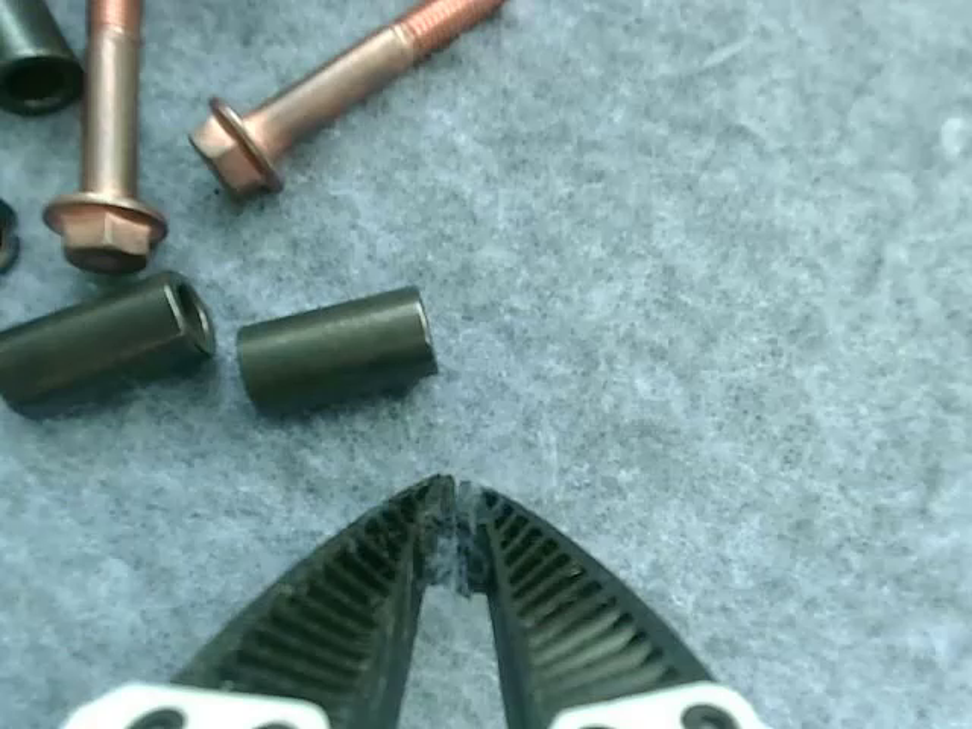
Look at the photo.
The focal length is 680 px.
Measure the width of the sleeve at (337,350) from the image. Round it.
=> About 2 cm across.
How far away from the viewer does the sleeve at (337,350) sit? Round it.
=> That's 13 cm.
